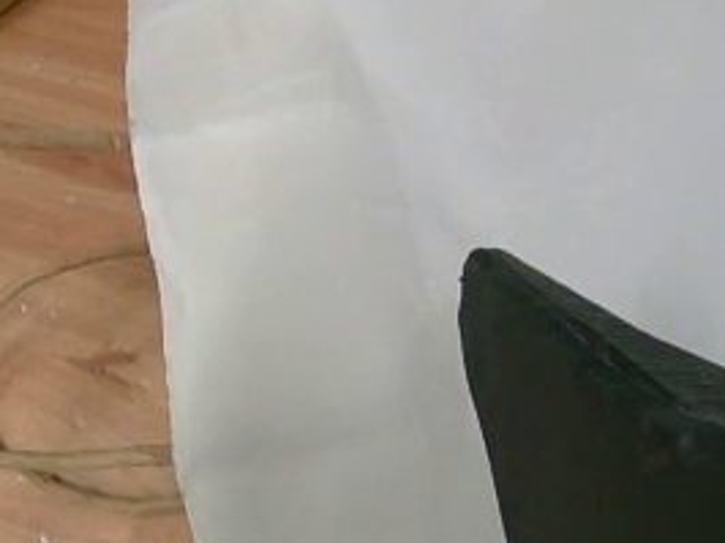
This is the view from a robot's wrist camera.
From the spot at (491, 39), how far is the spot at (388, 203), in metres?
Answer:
I get 0.045 meters.
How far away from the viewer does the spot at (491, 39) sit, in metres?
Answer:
Roughly 0.243 meters.
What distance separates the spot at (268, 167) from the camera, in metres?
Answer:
Approximately 0.239 meters.
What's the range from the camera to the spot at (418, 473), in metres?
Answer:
Looks like 0.214 meters.
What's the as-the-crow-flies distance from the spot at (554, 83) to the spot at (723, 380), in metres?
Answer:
That's roughly 0.141 meters.
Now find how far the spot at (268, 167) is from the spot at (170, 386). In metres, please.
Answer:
Approximately 0.053 meters.
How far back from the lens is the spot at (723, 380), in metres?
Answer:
I'd say 0.105 meters.
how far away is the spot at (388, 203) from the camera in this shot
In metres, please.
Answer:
I'd estimate 0.233 meters.
